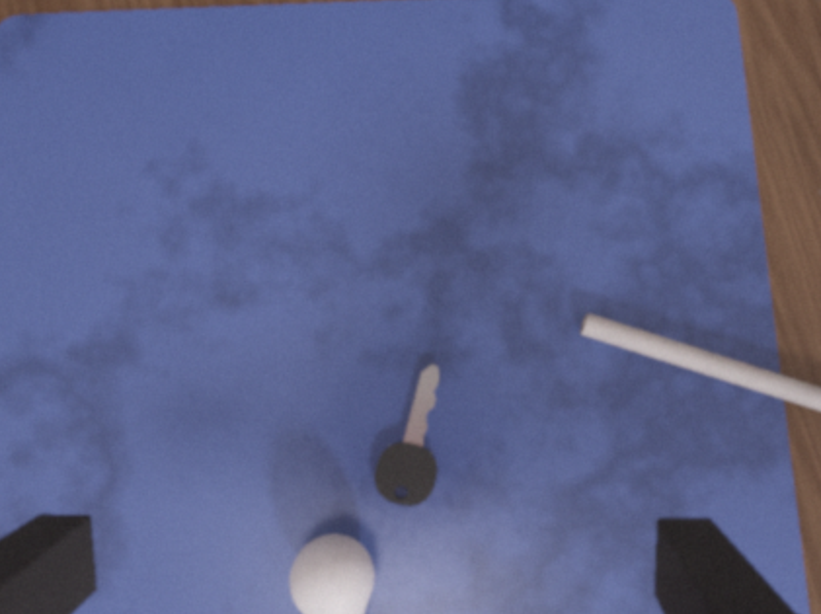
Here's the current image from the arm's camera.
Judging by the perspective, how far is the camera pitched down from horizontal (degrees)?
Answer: 82
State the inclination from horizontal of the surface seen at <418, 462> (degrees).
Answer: 1
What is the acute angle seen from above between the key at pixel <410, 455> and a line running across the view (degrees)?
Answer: 75
